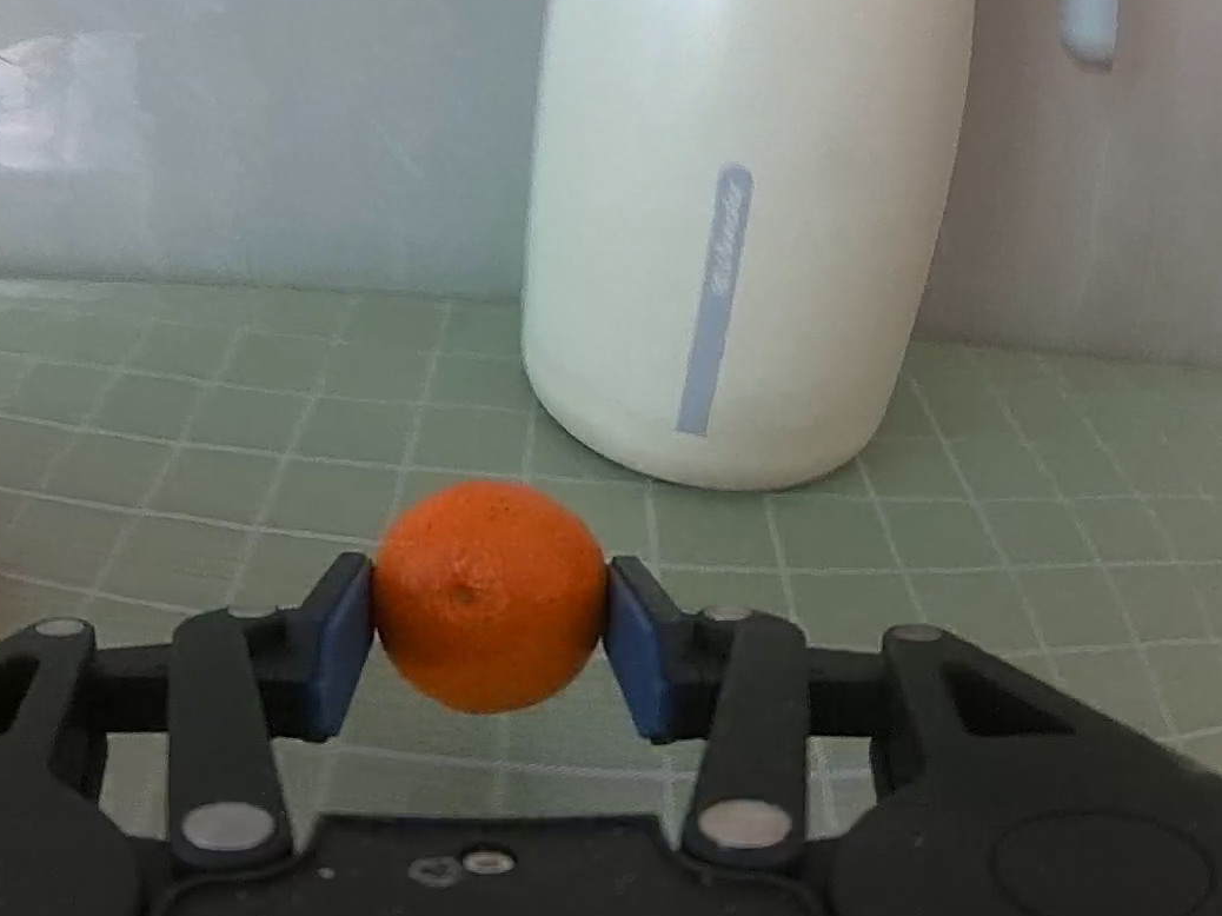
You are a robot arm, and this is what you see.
Q1. Toward the white thermos jug at (761, 0): must the orange fruit at (486, 575) shift left or right in the frame?
(1) right
(2) left
A1. 1

Q2. As seen in the frame, should the orange fruit at (486, 575) be carried up or down to reach the white thermos jug at (761, 0)?
(1) down
(2) up
A2. 2

Q3. Measured from the camera, is the orange fruit at (486, 575) closer or farther than the white thermos jug at (761, 0)?
(1) farther
(2) closer
A3. 2

Q4. if the fingers only open to 1.8 centimetres, is the orange fruit at (486, 575) narrow enough for them?
(1) Yes
(2) No
A4. 2

